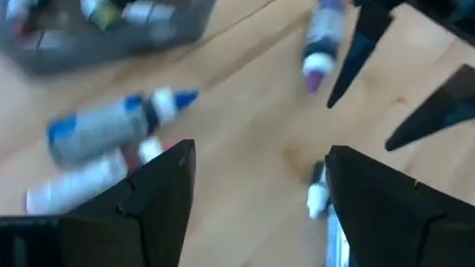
Input: Is the stray bottle located at (325, 31) located at the right of the gripper, in this picture?
Output: yes
Input: gripper pushed 50 centimetres where it points... still short of the stray bottle located at (325, 31)?
Output: no
Input: Operator here: in the gripper camera, should I jog up or down to aim at the stray bottle located at (325, 31)?
Output: up
